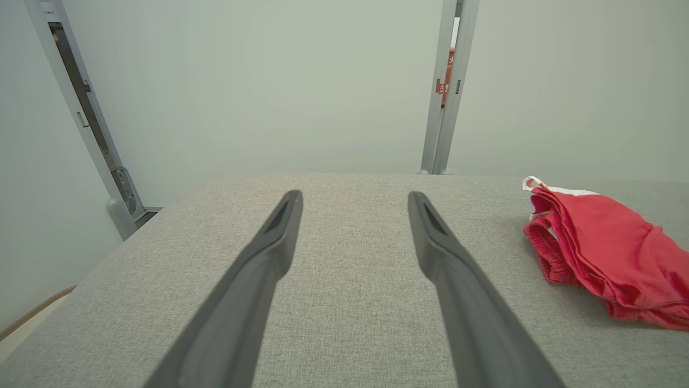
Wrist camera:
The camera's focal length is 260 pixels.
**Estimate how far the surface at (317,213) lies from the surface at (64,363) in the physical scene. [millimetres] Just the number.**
286

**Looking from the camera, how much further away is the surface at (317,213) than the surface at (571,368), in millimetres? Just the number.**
180

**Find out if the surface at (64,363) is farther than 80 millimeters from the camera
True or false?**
True.

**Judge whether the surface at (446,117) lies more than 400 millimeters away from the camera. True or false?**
True.

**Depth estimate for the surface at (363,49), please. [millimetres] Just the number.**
656

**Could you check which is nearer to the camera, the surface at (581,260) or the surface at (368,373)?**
surface at (368,373)

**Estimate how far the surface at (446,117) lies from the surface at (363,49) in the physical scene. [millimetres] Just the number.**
287

